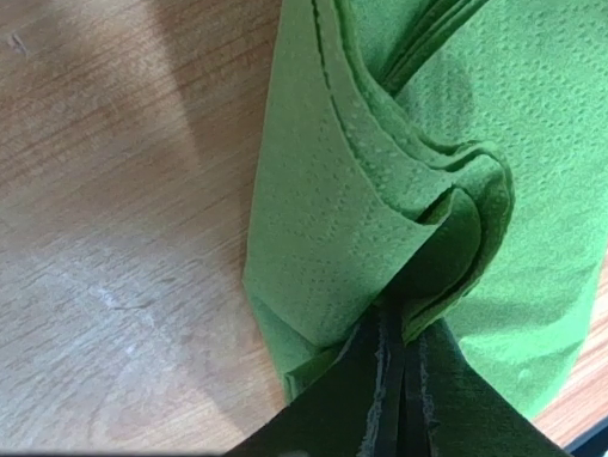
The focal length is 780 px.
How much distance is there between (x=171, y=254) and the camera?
12.3cm

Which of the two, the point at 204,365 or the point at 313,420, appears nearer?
the point at 313,420

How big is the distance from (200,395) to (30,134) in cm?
7.0

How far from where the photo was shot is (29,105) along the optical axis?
9.5cm

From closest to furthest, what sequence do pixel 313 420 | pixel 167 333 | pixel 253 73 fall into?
pixel 313 420 → pixel 253 73 → pixel 167 333

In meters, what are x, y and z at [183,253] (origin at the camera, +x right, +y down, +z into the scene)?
(-0.018, 0.004, 0.124)

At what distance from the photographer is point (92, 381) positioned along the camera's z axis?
13.4 cm

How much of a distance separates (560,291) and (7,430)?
0.341 ft

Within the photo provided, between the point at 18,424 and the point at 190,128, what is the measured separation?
0.060 meters

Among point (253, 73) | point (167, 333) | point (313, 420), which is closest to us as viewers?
point (313, 420)

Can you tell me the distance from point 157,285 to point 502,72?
2.47 inches

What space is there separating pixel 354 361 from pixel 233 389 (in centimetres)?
5.6

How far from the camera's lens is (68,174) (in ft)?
0.343

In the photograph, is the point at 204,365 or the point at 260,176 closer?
the point at 260,176

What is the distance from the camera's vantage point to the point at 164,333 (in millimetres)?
135

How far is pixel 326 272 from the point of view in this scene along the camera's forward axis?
0.391ft

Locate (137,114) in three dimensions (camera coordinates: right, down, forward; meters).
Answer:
(-0.021, -0.015, 0.103)

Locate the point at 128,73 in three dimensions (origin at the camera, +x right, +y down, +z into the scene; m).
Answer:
(-0.021, -0.019, 0.098)

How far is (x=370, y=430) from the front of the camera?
83 millimetres

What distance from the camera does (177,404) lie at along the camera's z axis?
15.1cm

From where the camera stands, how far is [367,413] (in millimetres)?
88
